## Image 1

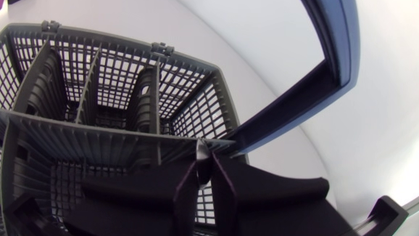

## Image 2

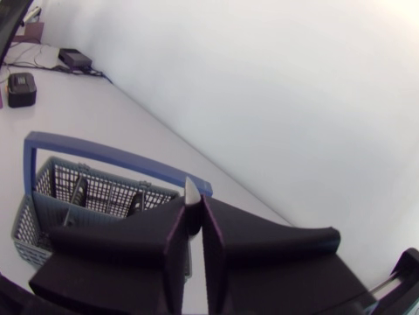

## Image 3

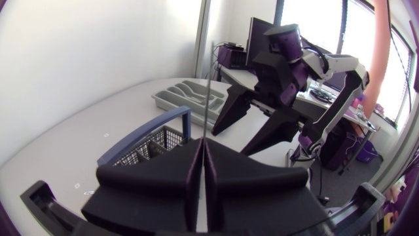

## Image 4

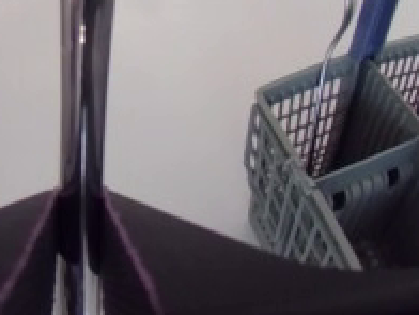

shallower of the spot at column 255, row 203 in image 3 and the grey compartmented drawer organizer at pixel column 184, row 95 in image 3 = the spot at column 255, row 203 in image 3
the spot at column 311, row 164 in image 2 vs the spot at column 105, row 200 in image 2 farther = the spot at column 311, row 164 in image 2
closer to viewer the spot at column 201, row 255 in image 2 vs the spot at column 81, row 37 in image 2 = the spot at column 201, row 255 in image 2
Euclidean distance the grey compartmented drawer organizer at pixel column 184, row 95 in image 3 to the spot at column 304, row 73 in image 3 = 59 centimeters
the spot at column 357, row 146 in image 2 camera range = 48 centimeters
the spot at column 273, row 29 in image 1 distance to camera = 39 centimeters
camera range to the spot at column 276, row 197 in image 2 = 64 centimeters
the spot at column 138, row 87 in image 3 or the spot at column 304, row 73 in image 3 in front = the spot at column 304, row 73 in image 3
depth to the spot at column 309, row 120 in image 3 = 16 centimeters
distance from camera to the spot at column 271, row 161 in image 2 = 62 centimeters
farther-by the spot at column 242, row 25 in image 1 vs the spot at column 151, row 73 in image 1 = 30 centimeters
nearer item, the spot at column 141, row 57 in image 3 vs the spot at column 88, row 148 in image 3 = the spot at column 88, row 148 in image 3
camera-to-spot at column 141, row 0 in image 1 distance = 33 centimeters
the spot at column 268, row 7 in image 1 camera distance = 36 centimeters
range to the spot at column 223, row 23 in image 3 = 177 centimeters
